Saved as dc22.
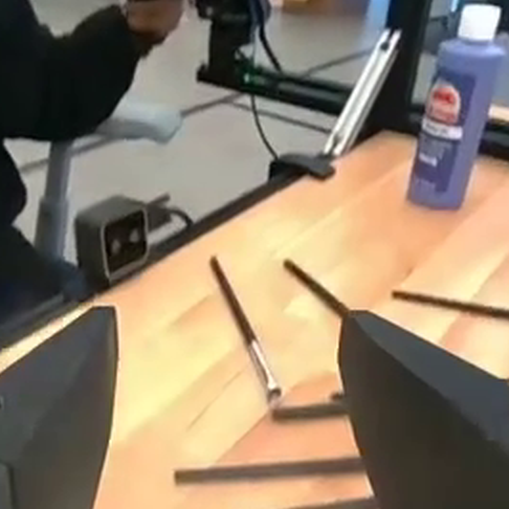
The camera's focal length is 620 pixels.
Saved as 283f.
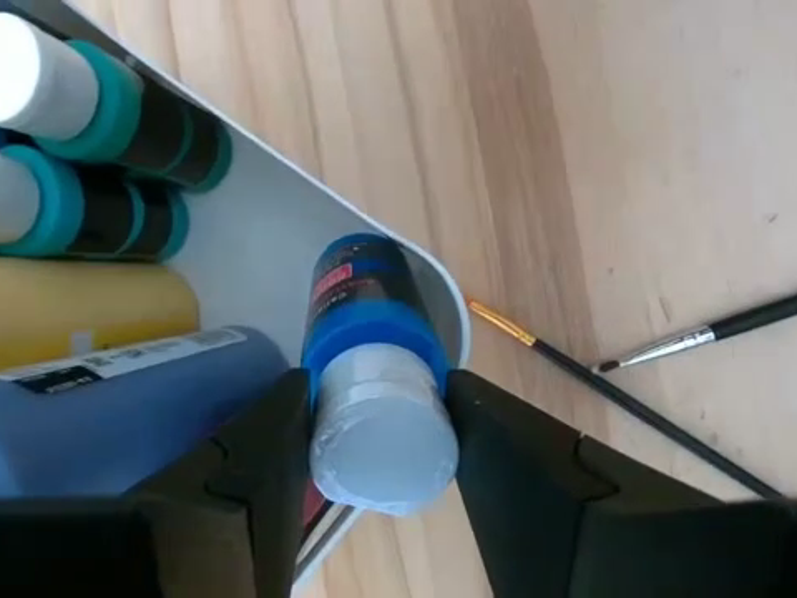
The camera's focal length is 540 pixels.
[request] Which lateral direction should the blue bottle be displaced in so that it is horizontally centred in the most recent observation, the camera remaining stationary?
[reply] right
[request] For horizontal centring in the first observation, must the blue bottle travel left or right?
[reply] left
